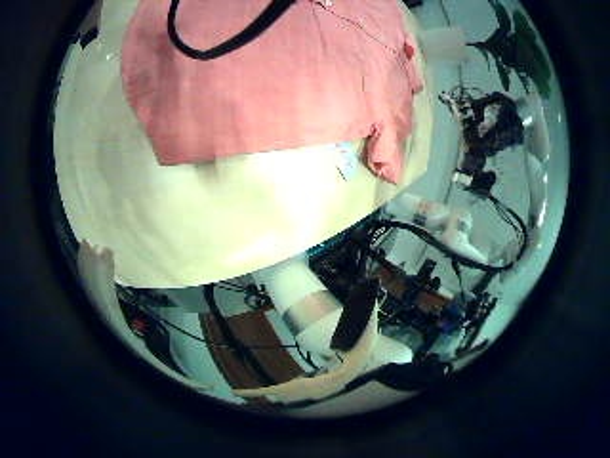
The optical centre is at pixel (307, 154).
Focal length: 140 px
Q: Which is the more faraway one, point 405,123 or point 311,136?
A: point 405,123
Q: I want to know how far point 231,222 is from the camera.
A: 15.7 centimeters
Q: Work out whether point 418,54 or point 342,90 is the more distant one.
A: point 418,54
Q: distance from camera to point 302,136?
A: 18.8 centimeters
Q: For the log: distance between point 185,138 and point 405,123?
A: 42.3 centimeters
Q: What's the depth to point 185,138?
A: 11.4 centimeters
